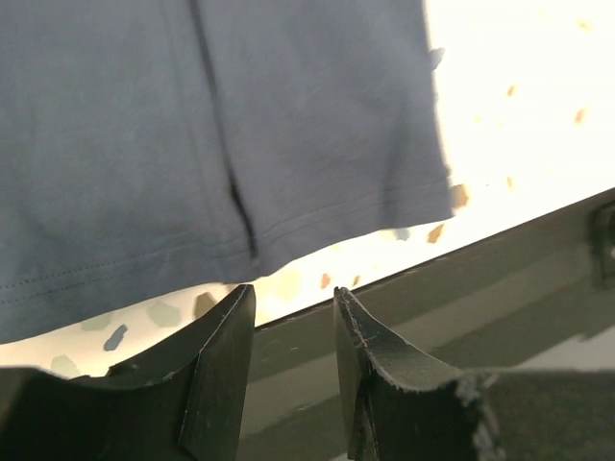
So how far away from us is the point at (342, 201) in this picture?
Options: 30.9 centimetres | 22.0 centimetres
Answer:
22.0 centimetres
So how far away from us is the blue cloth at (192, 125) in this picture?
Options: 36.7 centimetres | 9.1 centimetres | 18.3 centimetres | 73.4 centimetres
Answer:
18.3 centimetres
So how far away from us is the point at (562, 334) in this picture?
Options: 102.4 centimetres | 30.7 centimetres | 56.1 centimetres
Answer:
30.7 centimetres
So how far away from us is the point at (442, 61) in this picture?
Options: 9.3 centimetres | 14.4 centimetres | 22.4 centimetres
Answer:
22.4 centimetres
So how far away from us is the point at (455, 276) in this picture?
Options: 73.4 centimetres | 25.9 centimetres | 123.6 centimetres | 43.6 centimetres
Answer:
25.9 centimetres
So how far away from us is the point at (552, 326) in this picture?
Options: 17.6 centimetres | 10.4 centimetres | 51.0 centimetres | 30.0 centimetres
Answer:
30.0 centimetres
